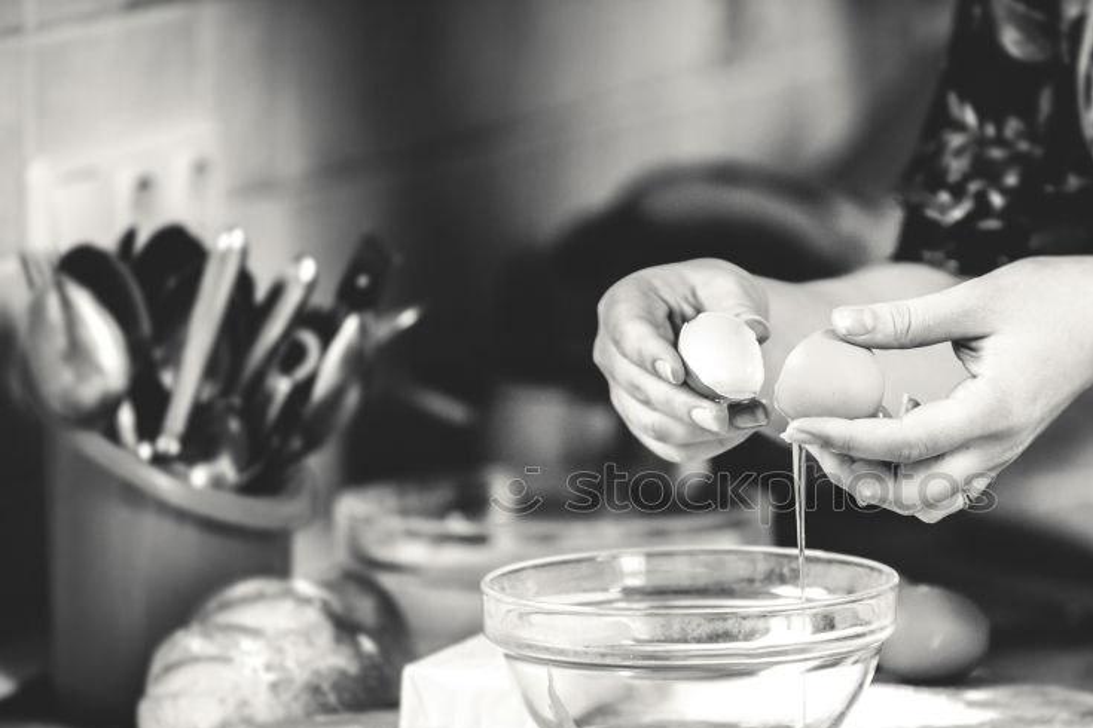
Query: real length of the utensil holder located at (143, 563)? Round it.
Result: Judging from the image, the utensil holder located at (143, 563) is about 0.2 metres long.
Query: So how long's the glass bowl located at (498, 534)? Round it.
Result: At its longest, the glass bowl located at (498, 534) measures roughly 0.3 metres.
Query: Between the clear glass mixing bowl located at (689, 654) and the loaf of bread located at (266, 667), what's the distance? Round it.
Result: Taking depth into account, the clear glass mixing bowl located at (689, 654) and the loaf of bread located at (266, 667) are 0.3 metres apart.
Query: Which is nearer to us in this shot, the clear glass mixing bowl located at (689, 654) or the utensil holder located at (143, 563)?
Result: Between the clear glass mixing bowl located at (689, 654) and the utensil holder located at (143, 563), the one more in the foreground is the clear glass mixing bowl.
